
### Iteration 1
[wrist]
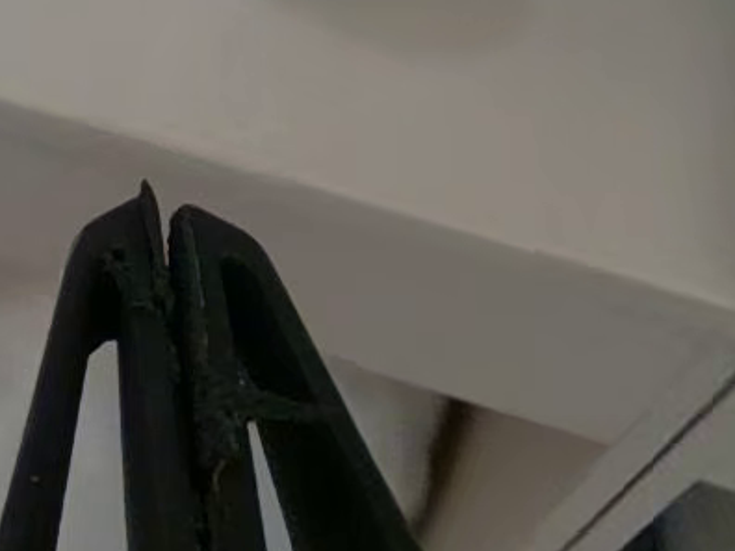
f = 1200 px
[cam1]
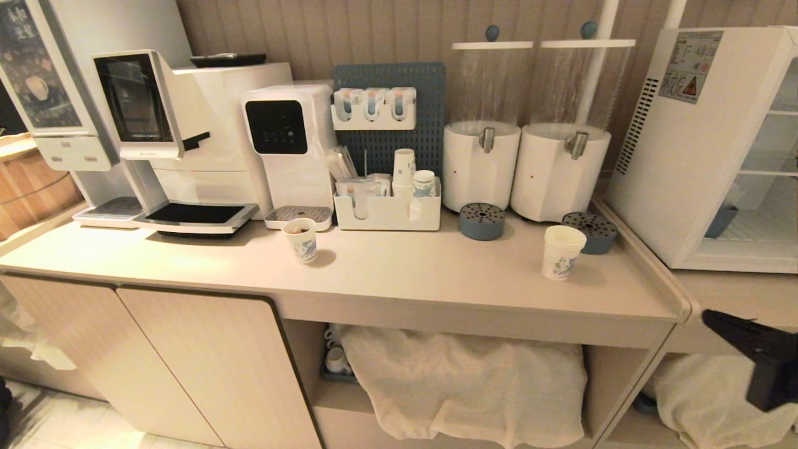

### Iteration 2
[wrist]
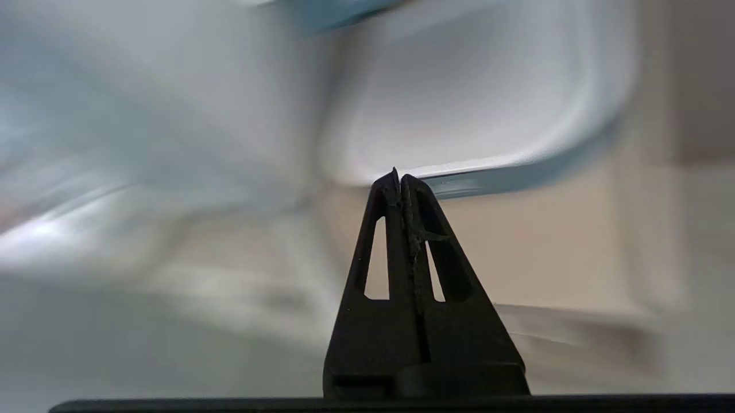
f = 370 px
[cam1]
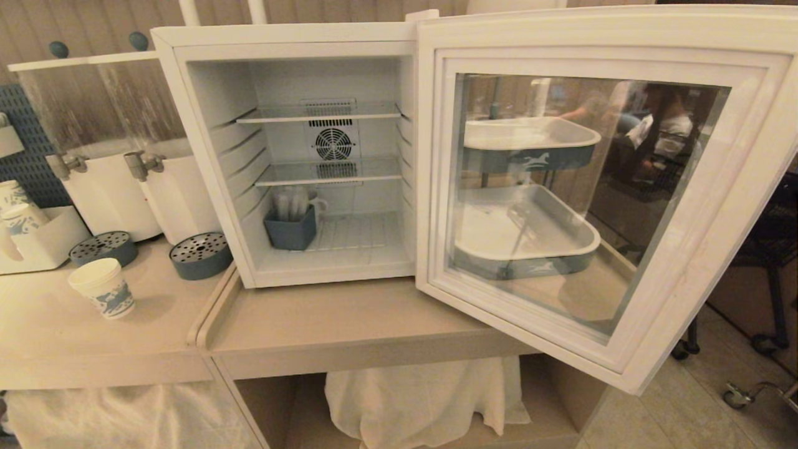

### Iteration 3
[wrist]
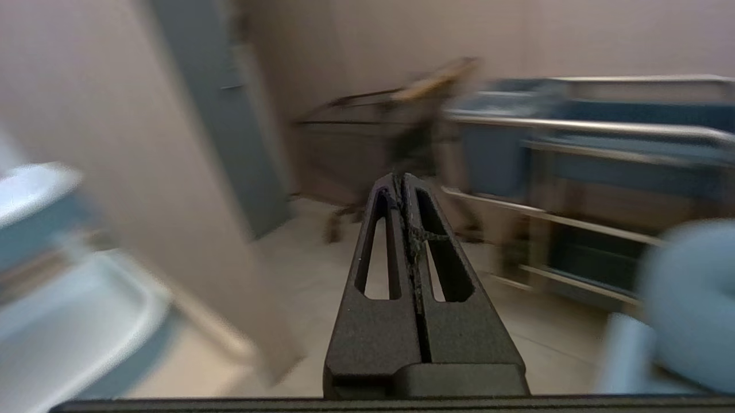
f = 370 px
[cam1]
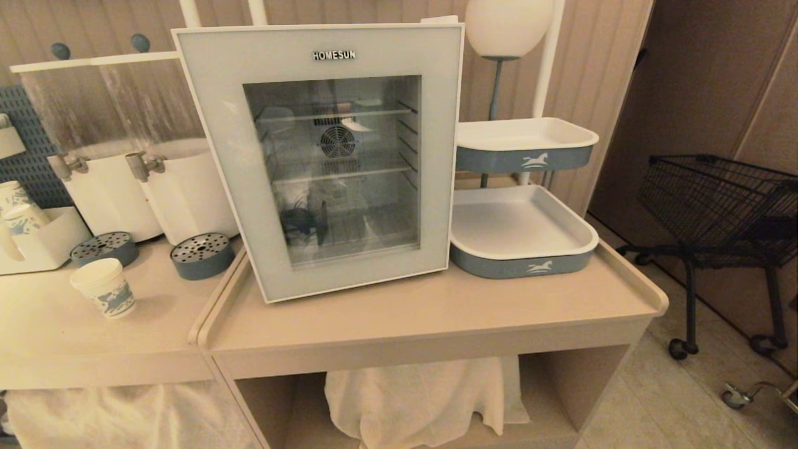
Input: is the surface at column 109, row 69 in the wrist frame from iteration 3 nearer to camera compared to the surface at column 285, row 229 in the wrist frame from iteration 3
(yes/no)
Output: yes
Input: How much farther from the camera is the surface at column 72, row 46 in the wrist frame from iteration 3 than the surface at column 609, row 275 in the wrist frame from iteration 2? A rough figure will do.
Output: 0.54m
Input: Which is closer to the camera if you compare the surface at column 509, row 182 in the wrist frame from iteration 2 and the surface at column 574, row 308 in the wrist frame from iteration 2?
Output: the surface at column 574, row 308 in the wrist frame from iteration 2
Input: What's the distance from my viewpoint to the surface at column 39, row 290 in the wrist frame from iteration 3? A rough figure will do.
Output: 0.68m
